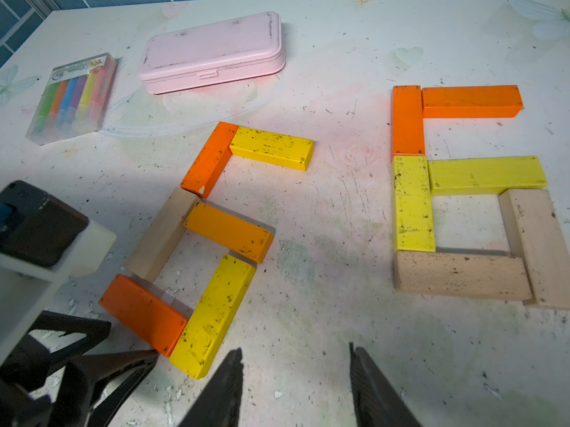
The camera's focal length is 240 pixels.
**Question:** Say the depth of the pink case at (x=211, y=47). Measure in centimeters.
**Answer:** 32.8 centimeters

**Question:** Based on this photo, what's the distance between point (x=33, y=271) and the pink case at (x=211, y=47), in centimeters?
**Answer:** 31.5 centimeters

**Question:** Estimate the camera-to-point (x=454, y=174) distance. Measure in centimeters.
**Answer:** 21.4 centimeters

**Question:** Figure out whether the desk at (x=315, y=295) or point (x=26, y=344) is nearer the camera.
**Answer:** Point (x=26, y=344)

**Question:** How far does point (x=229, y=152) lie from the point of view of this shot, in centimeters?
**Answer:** 28.3 centimeters

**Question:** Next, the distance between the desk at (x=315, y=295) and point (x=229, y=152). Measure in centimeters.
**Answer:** 17.8 centimeters

